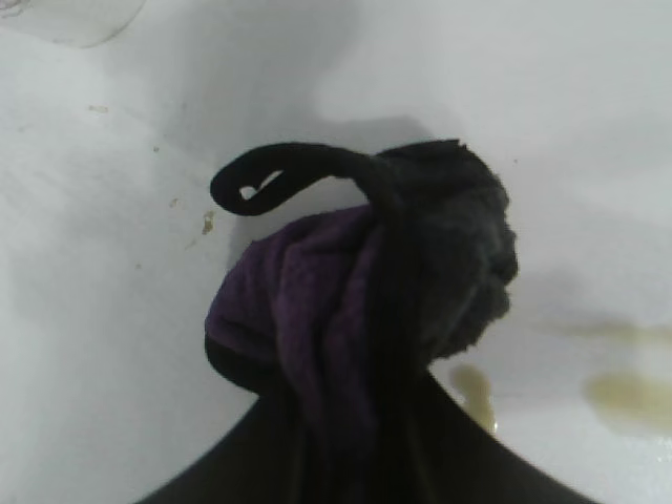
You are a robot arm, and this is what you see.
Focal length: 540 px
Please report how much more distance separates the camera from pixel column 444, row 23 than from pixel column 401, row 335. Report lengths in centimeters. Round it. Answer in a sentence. Measured from the camera, pixel column 444, row 23 sits behind pixel column 401, row 335 by 4 centimetres.
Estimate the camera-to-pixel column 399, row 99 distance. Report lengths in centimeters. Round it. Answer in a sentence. Pixel column 399, row 99 has a depth from the camera of 15 centimetres.
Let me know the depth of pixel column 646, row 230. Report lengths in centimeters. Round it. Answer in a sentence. Relative to the camera, pixel column 646, row 230 sits at a depth of 13 centimetres.
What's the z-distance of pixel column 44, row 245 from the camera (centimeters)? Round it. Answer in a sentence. Relative to the camera, pixel column 44, row 245 sits at a depth of 17 centimetres.
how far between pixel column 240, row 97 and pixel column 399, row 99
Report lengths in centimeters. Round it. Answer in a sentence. The estimated distance from pixel column 399, row 99 to pixel column 240, row 97 is 5 centimetres.
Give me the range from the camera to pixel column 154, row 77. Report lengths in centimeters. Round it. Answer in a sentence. Along the camera's viewing axis, pixel column 154, row 77 is 17 centimetres out.
